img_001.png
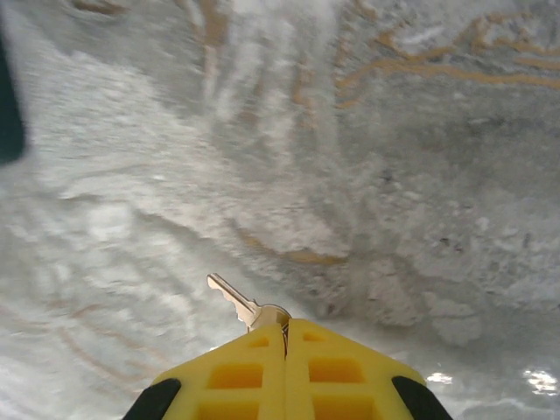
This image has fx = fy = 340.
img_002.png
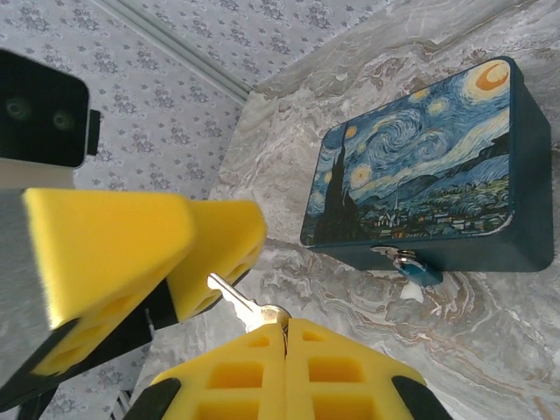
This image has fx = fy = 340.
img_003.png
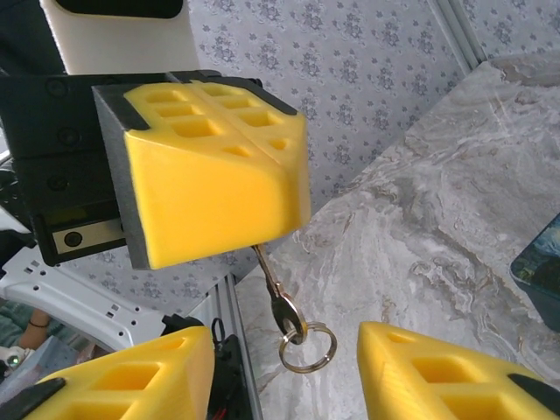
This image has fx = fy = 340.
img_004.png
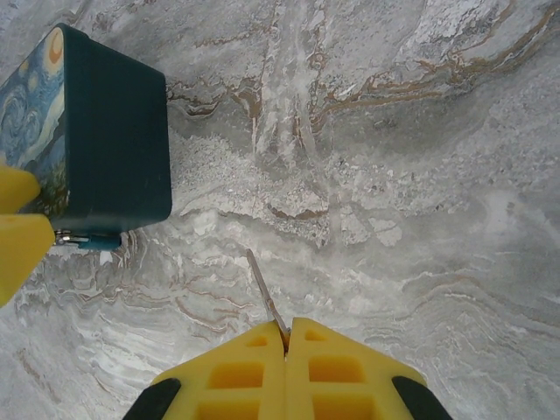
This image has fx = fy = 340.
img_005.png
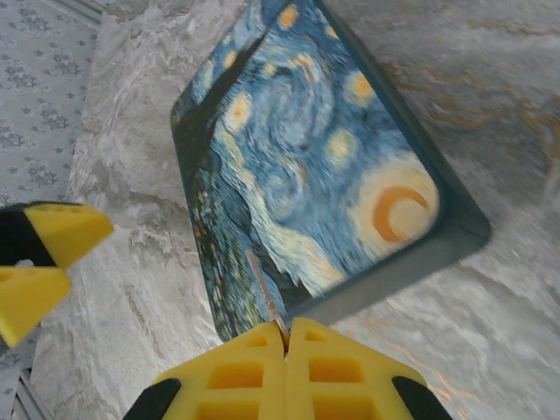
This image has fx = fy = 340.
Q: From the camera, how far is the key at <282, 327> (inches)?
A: 3.4 inches.
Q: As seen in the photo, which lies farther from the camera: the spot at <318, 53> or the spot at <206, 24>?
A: The spot at <206, 24>.
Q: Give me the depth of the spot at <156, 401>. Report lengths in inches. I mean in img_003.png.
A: 2.3 inches.
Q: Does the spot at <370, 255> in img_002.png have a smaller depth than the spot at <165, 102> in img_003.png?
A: No.
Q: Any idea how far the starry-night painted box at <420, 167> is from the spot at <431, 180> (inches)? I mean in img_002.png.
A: 0.6 inches.
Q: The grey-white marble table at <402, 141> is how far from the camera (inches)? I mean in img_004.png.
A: 6.3 inches.
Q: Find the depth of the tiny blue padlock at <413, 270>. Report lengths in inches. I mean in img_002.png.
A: 10.5 inches.
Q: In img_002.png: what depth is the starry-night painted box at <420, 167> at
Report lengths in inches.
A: 9.4 inches.
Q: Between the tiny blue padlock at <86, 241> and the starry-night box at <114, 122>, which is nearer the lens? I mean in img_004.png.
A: The starry-night box.
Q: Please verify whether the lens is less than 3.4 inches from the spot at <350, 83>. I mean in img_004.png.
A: No.
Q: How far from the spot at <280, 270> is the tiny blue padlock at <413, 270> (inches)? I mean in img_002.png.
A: 8.1 inches.
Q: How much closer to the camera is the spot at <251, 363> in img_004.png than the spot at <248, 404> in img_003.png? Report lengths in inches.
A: 15.1 inches.
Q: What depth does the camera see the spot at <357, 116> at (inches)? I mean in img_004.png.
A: 6.9 inches.
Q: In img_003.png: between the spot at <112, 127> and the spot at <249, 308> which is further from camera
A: The spot at <249, 308>.
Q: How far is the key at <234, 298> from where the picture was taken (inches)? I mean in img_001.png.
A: 4.6 inches.
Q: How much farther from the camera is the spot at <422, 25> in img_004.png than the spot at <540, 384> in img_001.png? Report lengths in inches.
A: 2.8 inches.
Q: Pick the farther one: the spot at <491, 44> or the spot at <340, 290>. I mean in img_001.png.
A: The spot at <340, 290>.
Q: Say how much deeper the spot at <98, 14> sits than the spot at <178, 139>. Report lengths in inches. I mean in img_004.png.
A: 3.7 inches.
